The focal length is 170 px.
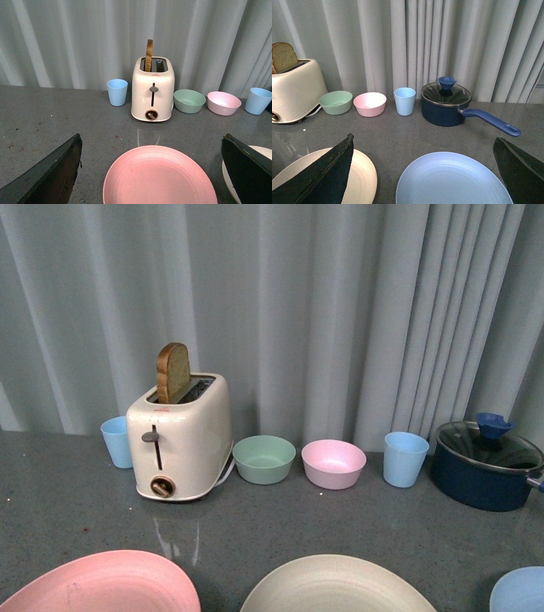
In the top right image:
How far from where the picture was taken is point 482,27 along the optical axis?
563 mm

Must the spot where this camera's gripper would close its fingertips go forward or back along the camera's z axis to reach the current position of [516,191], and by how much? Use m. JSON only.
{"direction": "back", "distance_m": 0.018}

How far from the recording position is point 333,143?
1.585ft

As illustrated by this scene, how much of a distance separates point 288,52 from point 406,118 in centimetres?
47.4

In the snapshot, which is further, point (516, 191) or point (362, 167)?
point (362, 167)

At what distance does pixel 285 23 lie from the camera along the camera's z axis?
608mm

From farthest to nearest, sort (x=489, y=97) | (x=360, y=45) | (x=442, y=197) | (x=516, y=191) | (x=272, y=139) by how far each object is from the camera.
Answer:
(x=489, y=97), (x=360, y=45), (x=272, y=139), (x=442, y=197), (x=516, y=191)

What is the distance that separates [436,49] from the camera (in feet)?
1.937

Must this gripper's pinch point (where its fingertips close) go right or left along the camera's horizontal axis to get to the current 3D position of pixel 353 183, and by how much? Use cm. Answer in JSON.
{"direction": "left", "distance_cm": 12.6}

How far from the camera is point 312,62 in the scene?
0.627m

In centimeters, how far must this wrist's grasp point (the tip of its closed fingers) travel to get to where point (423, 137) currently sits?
41.9

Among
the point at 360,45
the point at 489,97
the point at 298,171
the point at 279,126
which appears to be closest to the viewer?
the point at 298,171

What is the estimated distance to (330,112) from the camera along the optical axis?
23.48 inches

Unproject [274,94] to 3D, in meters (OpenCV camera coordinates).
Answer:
(-0.392, -0.028, 0.492)

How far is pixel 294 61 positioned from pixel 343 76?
17.2 centimetres

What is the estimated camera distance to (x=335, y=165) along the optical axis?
0.257ft

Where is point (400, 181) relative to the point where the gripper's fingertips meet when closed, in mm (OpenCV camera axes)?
(-23, 139, 251)

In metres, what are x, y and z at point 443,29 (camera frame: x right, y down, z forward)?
(0.118, -0.245, 0.556)

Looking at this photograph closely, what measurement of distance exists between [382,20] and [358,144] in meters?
0.419

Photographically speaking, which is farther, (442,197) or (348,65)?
(348,65)

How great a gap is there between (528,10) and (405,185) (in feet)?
1.945

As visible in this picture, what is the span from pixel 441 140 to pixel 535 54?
0.430 meters

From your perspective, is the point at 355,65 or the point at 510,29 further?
the point at 355,65

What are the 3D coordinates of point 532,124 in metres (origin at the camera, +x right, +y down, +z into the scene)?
(0.421, 0.068, 0.566)

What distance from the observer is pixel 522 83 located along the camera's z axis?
62.8 centimetres

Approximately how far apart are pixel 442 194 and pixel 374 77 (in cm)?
47.7

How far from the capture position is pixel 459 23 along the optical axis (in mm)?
569
